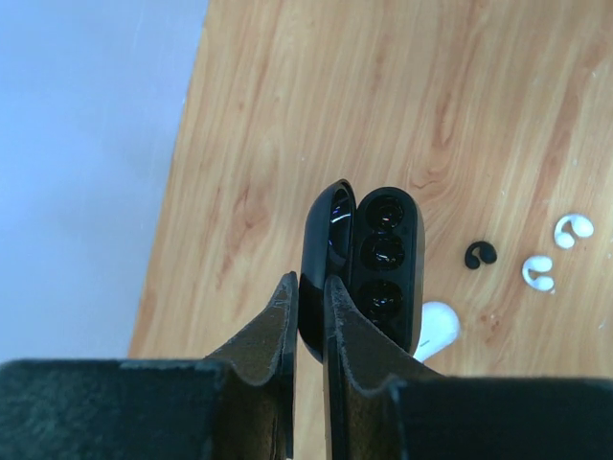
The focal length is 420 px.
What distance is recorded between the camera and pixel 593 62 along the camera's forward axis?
12.48 inches

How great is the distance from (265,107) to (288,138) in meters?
0.052

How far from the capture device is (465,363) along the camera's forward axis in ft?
1.167

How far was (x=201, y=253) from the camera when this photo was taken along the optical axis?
52.3cm

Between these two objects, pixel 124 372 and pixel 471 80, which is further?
pixel 471 80

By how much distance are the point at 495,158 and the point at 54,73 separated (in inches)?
16.98

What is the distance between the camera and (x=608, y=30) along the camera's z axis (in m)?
0.313

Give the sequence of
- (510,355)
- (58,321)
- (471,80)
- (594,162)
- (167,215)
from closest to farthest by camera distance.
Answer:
(594,162) → (510,355) → (471,80) → (58,321) → (167,215)

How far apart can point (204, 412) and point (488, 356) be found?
14.46 inches

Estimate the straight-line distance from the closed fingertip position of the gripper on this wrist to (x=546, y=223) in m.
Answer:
0.264

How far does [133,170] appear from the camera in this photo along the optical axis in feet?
1.701

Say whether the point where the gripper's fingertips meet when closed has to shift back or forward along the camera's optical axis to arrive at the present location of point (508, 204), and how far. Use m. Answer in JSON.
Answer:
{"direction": "forward", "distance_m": 0.195}

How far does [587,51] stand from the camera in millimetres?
319

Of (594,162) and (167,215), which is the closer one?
(594,162)

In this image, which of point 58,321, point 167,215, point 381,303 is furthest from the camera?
point 167,215

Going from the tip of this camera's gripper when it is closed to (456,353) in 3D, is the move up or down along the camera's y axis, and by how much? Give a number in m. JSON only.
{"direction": "down", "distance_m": 0.090}

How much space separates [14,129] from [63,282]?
0.585ft

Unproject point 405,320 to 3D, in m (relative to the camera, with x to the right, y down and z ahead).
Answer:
(0.033, 0.031, 0.138)

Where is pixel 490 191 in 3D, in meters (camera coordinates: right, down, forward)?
(0.159, -0.033, 0.352)

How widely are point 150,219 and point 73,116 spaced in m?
0.162

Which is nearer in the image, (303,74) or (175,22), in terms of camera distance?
(303,74)

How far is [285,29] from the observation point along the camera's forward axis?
470 millimetres

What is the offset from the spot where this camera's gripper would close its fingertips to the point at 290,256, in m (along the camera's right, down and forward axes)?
(-0.019, 0.010, 0.305)

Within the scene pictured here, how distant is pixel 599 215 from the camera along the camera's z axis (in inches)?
12.23

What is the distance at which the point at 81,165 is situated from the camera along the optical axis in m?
0.466

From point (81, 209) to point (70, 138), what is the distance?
0.081 metres

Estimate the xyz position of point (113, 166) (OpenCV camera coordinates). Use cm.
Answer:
(-22.9, -7.6, 49.7)
